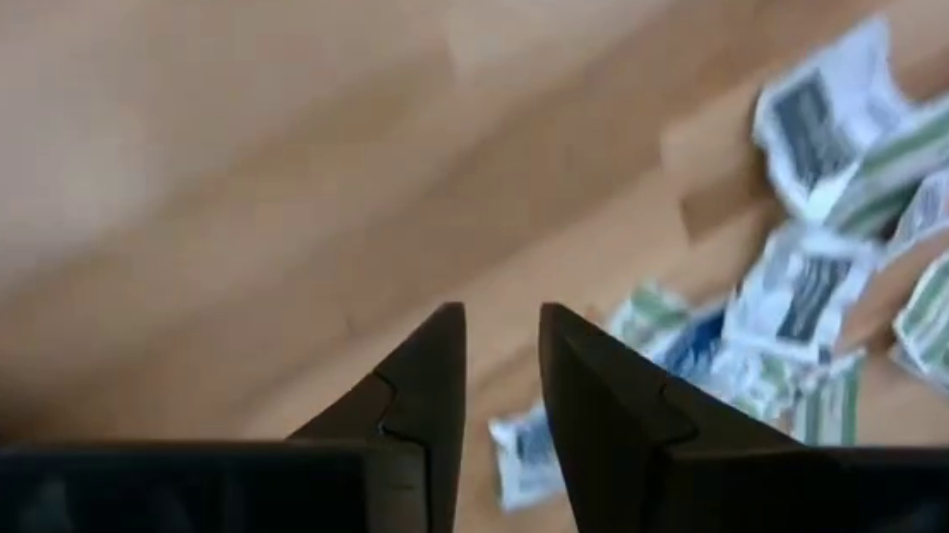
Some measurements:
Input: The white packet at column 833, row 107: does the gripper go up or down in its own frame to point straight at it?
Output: Up.
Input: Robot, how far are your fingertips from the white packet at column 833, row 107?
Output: 15.2 centimetres.
